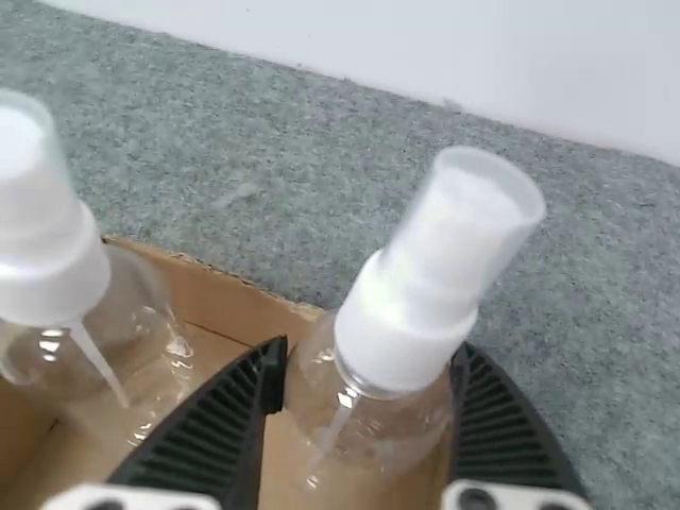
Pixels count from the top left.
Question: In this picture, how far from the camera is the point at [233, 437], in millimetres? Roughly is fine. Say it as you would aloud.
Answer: Ninety-three millimetres

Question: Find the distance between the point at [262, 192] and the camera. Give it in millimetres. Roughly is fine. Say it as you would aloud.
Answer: Two hundred eighty-one millimetres

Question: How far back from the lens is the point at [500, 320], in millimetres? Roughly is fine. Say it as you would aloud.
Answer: Two hundred fifty-five millimetres

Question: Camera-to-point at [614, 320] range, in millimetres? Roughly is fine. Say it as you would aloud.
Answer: Two hundred sixty-four millimetres

